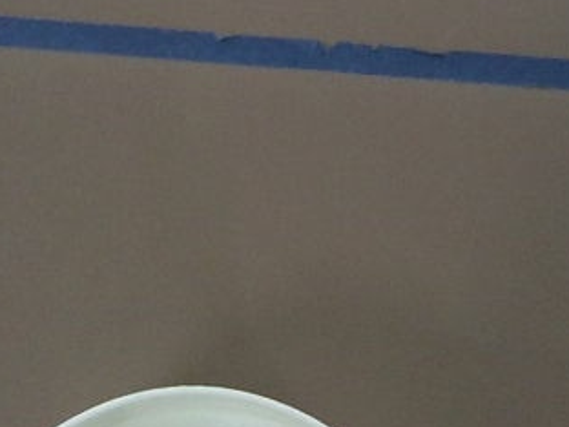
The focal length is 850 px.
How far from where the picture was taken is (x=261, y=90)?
25.7 centimetres

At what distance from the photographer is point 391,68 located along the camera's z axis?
257mm

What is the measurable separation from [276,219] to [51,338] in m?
0.075

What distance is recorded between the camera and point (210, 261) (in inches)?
9.92

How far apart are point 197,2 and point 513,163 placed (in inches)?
4.25

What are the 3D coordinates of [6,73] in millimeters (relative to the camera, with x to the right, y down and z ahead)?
(-86, -43, 259)

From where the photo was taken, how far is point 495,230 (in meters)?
0.251

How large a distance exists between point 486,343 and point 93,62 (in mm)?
145

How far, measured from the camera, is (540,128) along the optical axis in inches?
9.99

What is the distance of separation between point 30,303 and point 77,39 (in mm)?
82

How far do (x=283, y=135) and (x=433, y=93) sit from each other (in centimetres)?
4.7

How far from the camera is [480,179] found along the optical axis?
253mm

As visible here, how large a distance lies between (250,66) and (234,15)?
0.017 metres

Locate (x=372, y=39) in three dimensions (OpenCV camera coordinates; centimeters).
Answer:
(2.7, -5.3, 25.8)

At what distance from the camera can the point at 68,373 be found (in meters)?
0.250

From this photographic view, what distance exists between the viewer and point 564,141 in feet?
0.830

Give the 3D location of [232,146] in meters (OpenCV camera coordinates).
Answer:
(-0.016, -0.020, 0.255)

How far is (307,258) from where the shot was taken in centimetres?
25.1
